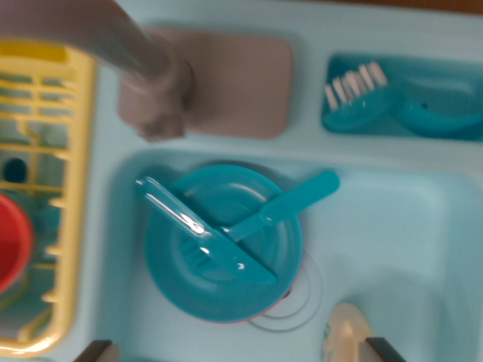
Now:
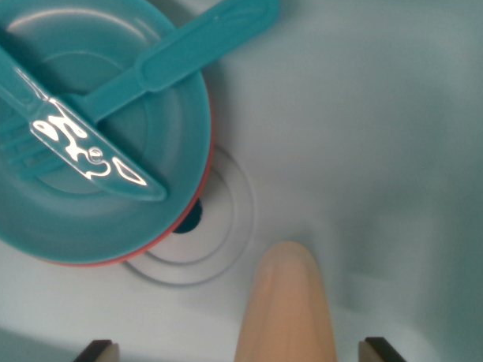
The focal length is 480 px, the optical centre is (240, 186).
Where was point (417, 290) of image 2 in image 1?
[419, 328]
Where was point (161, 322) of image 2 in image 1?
[270, 354]
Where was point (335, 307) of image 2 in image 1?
hidden
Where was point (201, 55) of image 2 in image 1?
[298, 206]
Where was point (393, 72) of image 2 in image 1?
[399, 206]
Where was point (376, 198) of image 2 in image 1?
[393, 276]
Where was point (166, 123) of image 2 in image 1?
[276, 240]
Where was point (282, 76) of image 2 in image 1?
[337, 210]
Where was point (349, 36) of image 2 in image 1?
[374, 188]
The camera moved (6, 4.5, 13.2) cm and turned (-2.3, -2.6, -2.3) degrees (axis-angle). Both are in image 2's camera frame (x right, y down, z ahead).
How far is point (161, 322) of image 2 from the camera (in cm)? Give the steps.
In image 1: (270, 354)
Lens distortion: small
Corrected for the turn = (270, 354) rotated by (2.3, 2.6, 2.3) degrees = (285, 335)
Disparity in x = 285 - 161 = 124 px
Pixels from centre = 285 - 240 = 45 px
Depth = (focal length · move right - pixels from centre · move ahead) / disparity = (480 · 6 - 45 · 13.2) / 124 = (2880 - 594) / 124 = 2286 / 124 = 18.4 cm
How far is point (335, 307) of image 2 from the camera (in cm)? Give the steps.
In image 1: hidden, so can't triangulate
Depth by eye ≈ 18.2 cm
